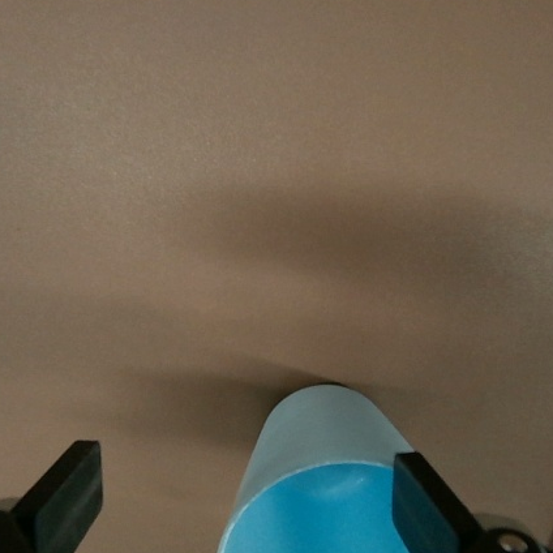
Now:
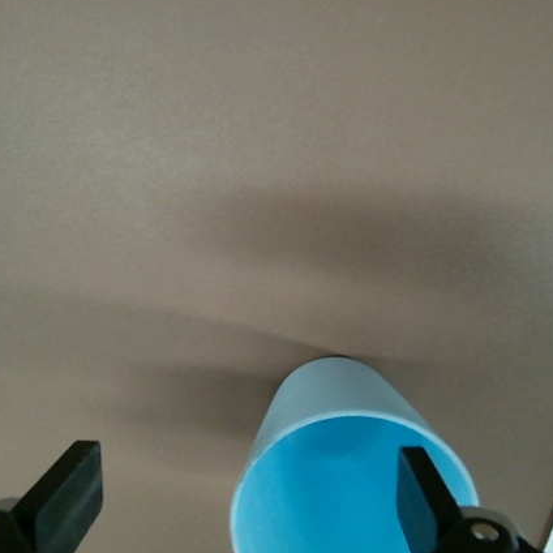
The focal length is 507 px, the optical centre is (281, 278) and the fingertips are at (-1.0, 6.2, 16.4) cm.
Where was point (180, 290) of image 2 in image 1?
[172, 296]
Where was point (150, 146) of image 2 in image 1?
[138, 160]
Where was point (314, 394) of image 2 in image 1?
[307, 423]
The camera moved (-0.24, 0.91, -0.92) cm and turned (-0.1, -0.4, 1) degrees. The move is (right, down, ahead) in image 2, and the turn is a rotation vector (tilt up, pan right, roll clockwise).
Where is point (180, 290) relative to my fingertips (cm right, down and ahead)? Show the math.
In image 1: (172, 296)
Lens distortion: small
Corrected for the turn = (172, 296) rotated by (0.1, 0.4, -1) degrees = (176, 297)
Shift in y = 297 - 290 = 7 px, too small to triangulate
Depth ~ 22.7 cm
Right of the camera = (x - centre x) * depth / focal length = (180 - 281) * 22.7 / 507 = -4.5 cm
Down from the camera = (y - centre y) * depth / focal length = (290 - 278) * 22.7 / 507 = 0.5 cm
From the fingertips = (right, down, depth) - fingertips = (-4.5, 0.5, 22.7) - (-1.0, 6.2, 16.4) = (-3.5, -5.7, 6.3) cm
Between the fingers? no
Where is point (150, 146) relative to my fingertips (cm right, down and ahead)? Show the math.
In image 1: (138, 160)
Lens distortion: small
Corrected for the turn = (138, 160) rotated by (0.1, 0.4, -1) degrees = (140, 162)
Shift in y = 162 - 146 = 16 px
Pixels from centre = 162 - 278 = -116 px
Depth = (focal length * move down - pixels from centre * move ahead) / shift = (507 * 0.91 - (-116) * (-0.92)) / 16 = (461.37 - 106.72) / 16 = 354.65 / 16 = 22.2 cm
Right of the camera = (x - centre x) * depth / focal length = (150 - 281) * 22.2 / 507 = -5.7 cm
Down from the camera = (y - centre y) * depth / focal length = (146 - 278) * 22.2 / 507 = -5.8 cm
From the fingertips = (right, down, depth) - fingertips = (-5.7, -5.8, 22.2) - (-1.0, 6.2, 16.4) = (-4.7, -12.0, 5.8) cm
Between the fingers? no
